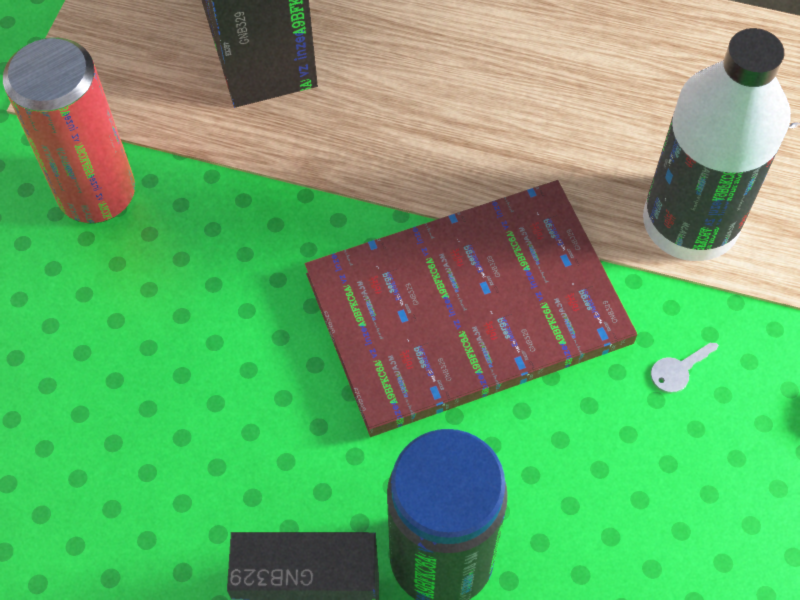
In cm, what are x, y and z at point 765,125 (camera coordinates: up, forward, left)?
(9.7, 71.2, -20.4)

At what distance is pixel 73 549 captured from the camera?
2.446ft

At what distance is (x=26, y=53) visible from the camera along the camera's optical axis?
2.444ft

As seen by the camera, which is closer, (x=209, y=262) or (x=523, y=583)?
(x=523, y=583)

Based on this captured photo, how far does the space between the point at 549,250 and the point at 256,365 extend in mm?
200

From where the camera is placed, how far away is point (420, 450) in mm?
631

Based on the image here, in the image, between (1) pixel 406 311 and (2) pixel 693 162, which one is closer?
(2) pixel 693 162

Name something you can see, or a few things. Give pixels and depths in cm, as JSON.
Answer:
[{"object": "book", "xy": [467, 306], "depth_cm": 79.8}, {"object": "key", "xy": [677, 370], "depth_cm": 79.3}]

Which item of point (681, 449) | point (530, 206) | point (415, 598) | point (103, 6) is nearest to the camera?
point (415, 598)

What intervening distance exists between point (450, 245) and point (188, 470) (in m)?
0.22

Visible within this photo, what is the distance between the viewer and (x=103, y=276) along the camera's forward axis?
829 millimetres

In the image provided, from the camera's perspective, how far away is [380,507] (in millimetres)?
756

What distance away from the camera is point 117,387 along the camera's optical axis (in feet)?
2.60

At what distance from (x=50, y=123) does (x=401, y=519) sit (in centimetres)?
31.5

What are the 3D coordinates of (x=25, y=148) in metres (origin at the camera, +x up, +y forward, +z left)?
(0.104, 0.875, 0.257)

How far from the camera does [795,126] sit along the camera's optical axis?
87.5cm

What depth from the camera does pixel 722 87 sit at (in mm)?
705

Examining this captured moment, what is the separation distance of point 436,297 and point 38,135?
0.26m
